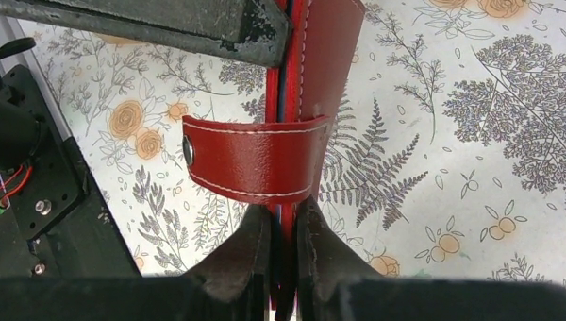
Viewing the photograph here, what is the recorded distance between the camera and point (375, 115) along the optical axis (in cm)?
30.4

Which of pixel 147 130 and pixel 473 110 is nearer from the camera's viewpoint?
pixel 473 110

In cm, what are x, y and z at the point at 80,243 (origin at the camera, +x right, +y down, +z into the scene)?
(-17.7, 7.2, 35.7)

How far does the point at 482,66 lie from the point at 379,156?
0.097m

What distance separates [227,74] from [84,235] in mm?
189

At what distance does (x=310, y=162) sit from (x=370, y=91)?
214 mm

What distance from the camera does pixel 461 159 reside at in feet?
0.900

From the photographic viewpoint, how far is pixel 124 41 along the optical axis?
0.411m

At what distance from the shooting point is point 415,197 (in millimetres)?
277

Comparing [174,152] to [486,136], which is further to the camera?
[174,152]

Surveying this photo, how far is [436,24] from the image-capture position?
0.309 meters

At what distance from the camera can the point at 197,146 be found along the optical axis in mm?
113

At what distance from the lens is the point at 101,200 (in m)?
0.365

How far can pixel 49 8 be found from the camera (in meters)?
0.093

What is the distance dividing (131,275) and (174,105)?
150mm

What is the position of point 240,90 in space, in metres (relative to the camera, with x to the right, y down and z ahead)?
(-0.037, -0.061, 0.351)

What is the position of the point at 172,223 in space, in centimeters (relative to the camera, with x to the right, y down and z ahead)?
(-9.0, 5.1, 33.4)

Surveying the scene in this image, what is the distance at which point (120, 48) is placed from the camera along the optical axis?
0.416 meters

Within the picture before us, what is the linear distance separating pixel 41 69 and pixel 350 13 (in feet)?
1.434

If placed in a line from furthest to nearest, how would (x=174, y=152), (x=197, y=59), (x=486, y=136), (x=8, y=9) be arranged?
1. (x=197, y=59)
2. (x=174, y=152)
3. (x=486, y=136)
4. (x=8, y=9)

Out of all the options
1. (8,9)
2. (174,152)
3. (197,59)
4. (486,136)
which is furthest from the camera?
(197,59)

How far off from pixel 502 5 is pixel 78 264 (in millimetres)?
397

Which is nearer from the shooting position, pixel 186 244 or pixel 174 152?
pixel 186 244
